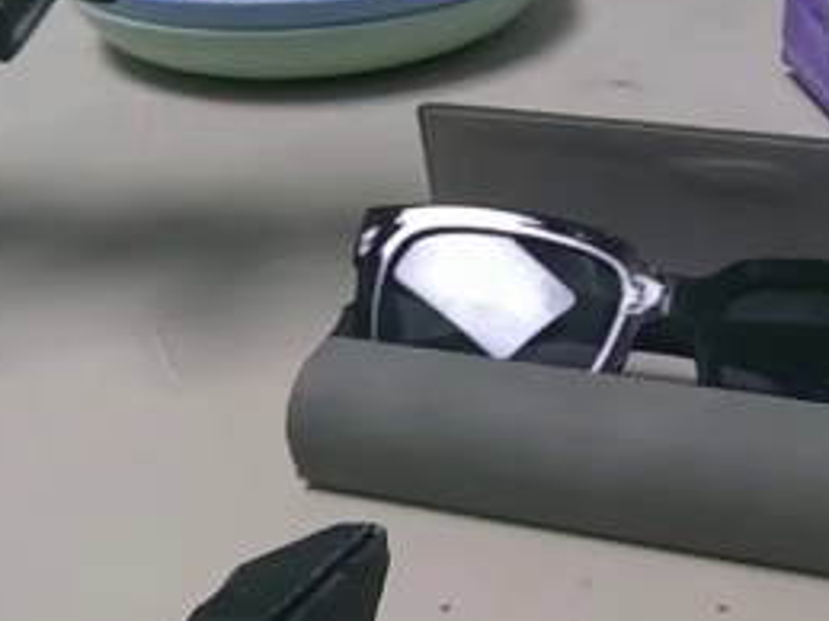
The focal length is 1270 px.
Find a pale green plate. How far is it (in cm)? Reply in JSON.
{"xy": [404, 40], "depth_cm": 43.9}
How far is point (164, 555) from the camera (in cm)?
24.8
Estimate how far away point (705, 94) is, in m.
0.440
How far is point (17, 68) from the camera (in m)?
0.469
